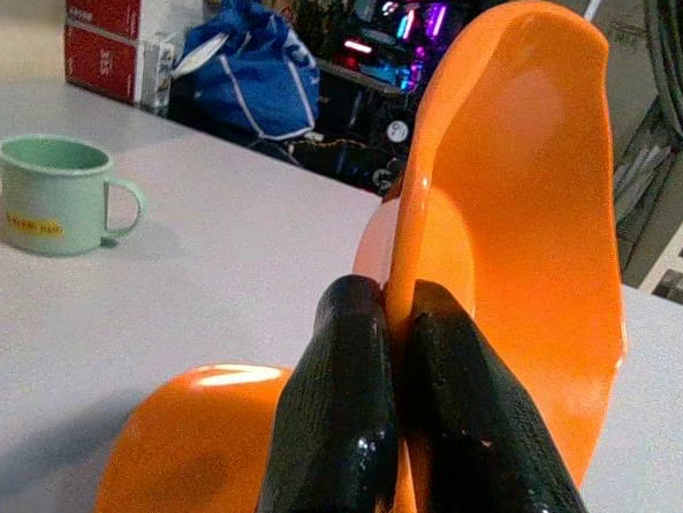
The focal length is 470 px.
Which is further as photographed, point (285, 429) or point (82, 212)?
point (82, 212)

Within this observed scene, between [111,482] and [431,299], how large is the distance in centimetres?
20.8

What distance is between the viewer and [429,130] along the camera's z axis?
82mm

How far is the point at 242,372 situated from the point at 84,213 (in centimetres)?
19.4

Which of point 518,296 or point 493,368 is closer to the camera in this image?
point 493,368

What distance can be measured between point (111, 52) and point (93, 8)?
72mm

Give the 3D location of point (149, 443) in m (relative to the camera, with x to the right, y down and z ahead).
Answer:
(-0.098, 0.095, 0.240)

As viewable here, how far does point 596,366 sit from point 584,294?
3.0 cm

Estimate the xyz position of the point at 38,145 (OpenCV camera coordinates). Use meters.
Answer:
(-0.251, -0.092, 0.393)

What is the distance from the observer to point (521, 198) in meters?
0.185

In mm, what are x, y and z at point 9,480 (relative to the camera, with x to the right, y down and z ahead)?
(-152, 102, 217)

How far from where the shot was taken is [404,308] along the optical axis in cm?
7.9

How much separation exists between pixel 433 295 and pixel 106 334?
0.295m

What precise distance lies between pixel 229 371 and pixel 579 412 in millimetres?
198

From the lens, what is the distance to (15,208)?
0.359 m

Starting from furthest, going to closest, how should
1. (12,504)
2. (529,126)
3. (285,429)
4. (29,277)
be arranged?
1. (29,277)
2. (12,504)
3. (529,126)
4. (285,429)

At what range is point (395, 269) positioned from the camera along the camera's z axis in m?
0.079

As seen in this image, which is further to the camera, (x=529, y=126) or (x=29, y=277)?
(x=29, y=277)

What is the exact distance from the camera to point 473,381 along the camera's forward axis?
6.3cm

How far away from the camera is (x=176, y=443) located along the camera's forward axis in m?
0.245

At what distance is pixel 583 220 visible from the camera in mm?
187

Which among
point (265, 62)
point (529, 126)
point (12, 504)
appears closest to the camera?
point (529, 126)

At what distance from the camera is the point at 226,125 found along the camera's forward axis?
89.0 centimetres
